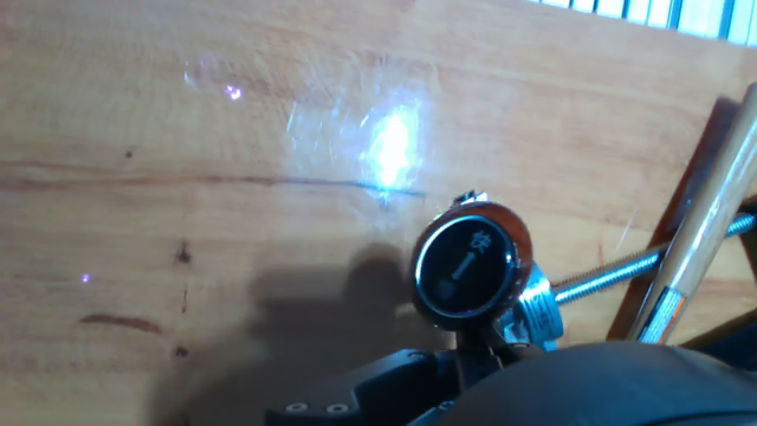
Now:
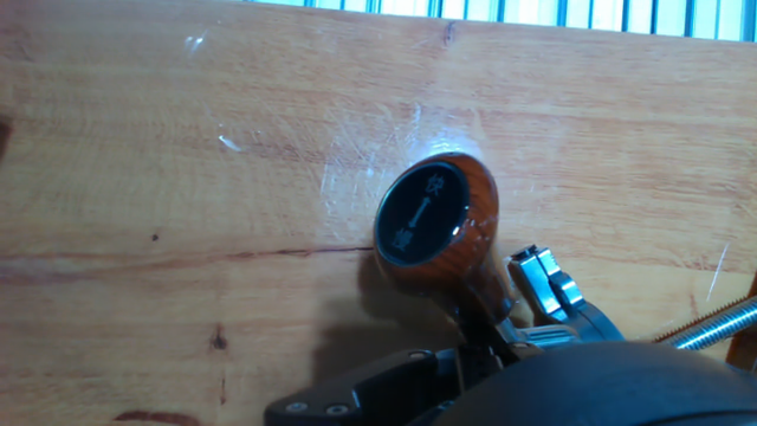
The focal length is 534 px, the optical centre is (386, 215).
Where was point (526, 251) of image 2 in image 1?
[466, 195]
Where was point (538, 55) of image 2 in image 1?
[494, 21]
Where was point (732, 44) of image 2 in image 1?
[659, 30]
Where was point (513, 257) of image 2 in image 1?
[455, 200]
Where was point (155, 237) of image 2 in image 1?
[129, 154]
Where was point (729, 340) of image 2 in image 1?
[627, 286]
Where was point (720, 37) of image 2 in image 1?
[650, 21]
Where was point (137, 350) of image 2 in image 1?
[106, 258]
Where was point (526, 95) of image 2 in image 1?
[480, 56]
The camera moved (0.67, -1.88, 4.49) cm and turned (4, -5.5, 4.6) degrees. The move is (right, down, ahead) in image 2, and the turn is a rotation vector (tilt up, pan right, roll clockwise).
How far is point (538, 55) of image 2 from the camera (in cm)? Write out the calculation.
In image 1: (494, 21)
Lens distortion: small
Without the rotation = (494, 21) rotated by (-4, 5.5, -4.6) degrees = (531, 48)
Shift in x = 531 - 538 = -7 px, too small to triangulate
Depth by eye ≈ 38.8 cm
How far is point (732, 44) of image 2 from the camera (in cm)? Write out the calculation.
In image 1: (659, 30)
Lens distortion: small
Without the rotation = (659, 30) rotated by (-4, 5.5, -4.6) degrees = (705, 38)
Shift in x = 705 - 732 = -27 px
Pixels from centre = 705 - 386 = 319 px
Depth = (focal length · move right - pixels from centre · move ahead) / shift = (534 · 0.67 - 319 · 4.49) / (-27) = (357.78 - 1432.31) / (-27) = -1074.53 / (-27) = 39.8 cm
